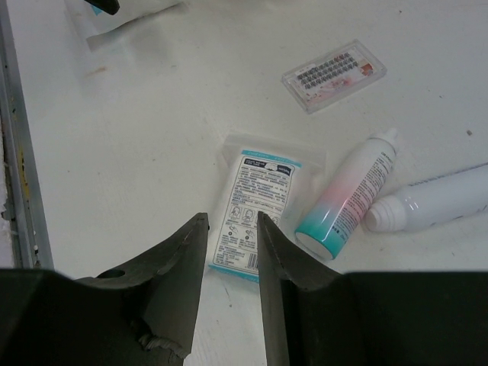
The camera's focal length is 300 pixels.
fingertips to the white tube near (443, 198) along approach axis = 8.5 centimetres.
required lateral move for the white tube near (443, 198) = Right.
